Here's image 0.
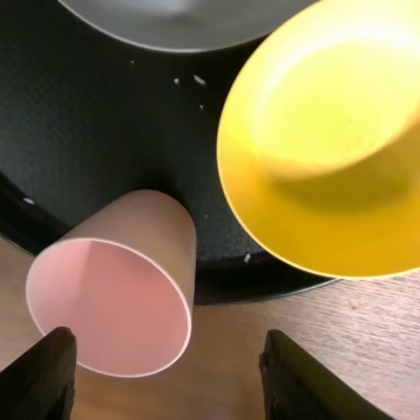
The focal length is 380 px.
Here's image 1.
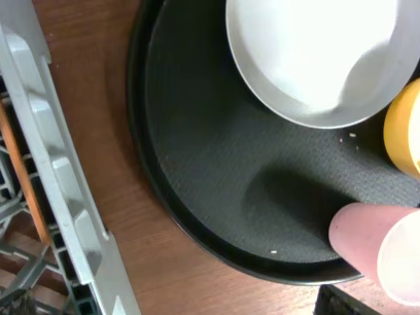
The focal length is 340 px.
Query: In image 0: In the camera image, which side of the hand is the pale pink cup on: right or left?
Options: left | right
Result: left
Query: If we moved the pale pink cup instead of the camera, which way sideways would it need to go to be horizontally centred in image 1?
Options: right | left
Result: left
